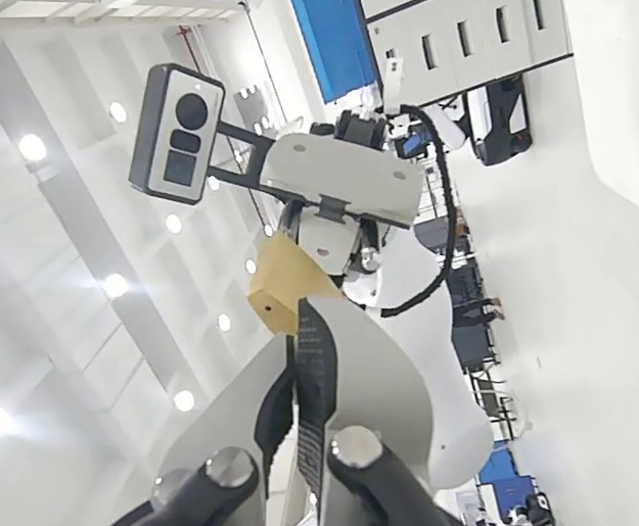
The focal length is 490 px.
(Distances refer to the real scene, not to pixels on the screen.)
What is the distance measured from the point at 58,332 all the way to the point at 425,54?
3483mm

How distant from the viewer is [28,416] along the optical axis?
3589 mm

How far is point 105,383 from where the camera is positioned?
4095mm

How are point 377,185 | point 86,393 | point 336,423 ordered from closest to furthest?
point 336,423, point 377,185, point 86,393

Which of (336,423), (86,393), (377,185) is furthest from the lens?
(86,393)

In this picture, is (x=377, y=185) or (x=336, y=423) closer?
(x=336, y=423)

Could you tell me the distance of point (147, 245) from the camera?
5.08 metres

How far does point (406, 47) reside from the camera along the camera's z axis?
171.2cm

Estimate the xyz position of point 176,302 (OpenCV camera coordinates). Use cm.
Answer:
(-153.0, 40.8, 525.1)

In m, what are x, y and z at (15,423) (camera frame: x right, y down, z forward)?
(-2.380, 1.236, 3.489)

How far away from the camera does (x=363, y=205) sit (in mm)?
184

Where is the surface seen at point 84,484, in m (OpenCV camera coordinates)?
(-1.984, 1.869, 3.780)

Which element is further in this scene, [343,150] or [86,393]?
[86,393]

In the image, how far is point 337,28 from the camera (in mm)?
1856

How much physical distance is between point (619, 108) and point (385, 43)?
1.36m

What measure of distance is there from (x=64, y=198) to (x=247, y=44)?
10.898 feet

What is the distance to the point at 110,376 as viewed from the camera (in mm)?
4159

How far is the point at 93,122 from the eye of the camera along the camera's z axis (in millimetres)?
4923

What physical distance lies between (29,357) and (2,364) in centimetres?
21.7

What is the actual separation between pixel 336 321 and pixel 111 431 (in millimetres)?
4602

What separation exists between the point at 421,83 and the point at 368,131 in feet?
5.36

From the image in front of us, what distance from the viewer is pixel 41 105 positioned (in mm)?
4306
